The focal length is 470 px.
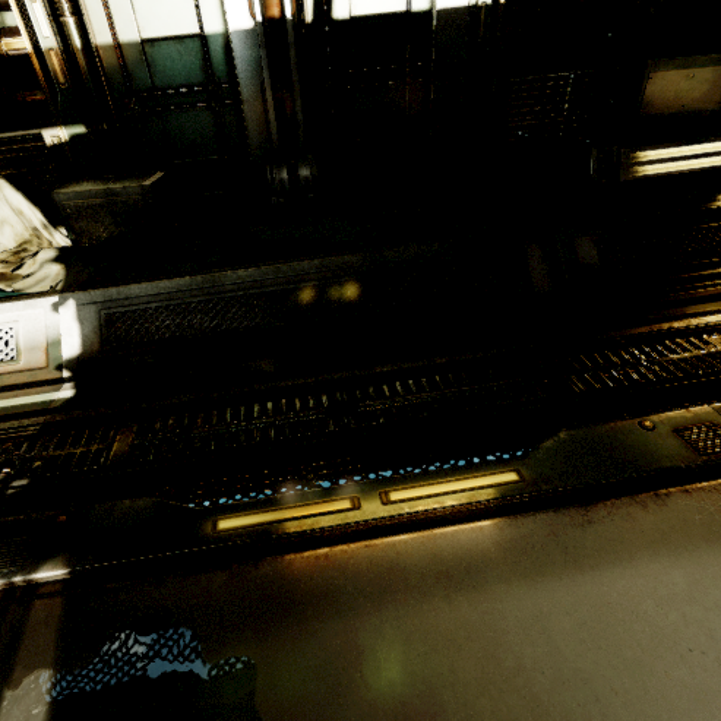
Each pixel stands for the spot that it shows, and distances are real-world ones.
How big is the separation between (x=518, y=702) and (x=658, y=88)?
15.4ft

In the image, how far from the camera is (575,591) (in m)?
1.76

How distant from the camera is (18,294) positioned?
315 centimetres

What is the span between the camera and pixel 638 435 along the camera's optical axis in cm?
236

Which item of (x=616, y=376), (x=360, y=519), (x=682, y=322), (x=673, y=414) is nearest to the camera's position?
(x=360, y=519)

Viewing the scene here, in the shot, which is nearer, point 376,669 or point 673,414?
point 376,669

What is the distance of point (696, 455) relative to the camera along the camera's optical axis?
7.36 feet

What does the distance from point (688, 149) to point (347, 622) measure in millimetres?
4637

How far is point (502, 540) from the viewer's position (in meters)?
1.94

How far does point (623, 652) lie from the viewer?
62.3 inches

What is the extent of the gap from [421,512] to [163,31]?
173 inches

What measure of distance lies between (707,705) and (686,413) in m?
1.41

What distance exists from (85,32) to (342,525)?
14.8 feet

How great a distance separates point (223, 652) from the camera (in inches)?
62.3

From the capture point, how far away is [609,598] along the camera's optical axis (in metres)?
1.74

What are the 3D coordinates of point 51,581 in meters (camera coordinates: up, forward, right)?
(-0.92, 1.81, -1.29)

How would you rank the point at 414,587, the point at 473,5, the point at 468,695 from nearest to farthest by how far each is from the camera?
the point at 468,695 < the point at 414,587 < the point at 473,5

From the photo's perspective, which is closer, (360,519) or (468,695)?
(468,695)

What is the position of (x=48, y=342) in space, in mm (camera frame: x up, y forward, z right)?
(112, 3043, -2142)

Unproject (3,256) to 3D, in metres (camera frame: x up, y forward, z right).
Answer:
(0.83, 3.57, -2.88)

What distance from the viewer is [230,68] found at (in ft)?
13.7

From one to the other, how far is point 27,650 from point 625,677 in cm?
207

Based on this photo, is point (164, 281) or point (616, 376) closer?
point (616, 376)
